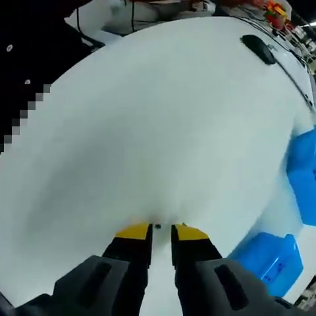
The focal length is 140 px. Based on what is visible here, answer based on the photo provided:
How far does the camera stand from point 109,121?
134 millimetres

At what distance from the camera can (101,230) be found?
0.378 feet

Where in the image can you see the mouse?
(258, 48)

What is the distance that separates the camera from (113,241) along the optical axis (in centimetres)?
7.6

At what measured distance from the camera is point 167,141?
0.443 feet

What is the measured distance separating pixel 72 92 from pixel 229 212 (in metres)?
0.232

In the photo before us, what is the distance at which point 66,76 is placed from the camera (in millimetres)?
140

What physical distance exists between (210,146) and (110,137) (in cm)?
10.2

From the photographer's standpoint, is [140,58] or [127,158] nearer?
[127,158]

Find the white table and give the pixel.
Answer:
(164, 125)

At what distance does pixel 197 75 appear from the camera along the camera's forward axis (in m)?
0.154

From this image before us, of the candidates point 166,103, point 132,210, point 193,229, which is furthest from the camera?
point 166,103

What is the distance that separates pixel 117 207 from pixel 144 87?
0.130 meters

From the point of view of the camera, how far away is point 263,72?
0.179m

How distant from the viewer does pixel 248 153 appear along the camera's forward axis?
0.465 feet

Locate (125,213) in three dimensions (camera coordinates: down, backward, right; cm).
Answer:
(5.2, -12.0, -3.1)

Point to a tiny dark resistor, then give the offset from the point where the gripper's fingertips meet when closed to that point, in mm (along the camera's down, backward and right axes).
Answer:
(158, 226), offset (8, 6, -14)

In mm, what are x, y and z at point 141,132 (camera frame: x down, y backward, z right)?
(-25, -135, -16)

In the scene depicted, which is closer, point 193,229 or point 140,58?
point 193,229
